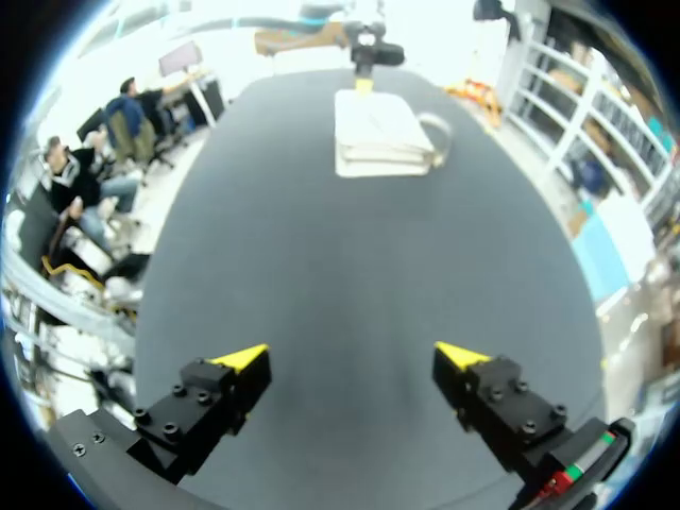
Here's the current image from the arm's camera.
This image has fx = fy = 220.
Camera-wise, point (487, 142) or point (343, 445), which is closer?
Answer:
Point (343, 445)
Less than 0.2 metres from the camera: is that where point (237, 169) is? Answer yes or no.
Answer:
No
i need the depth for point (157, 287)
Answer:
0.214 metres
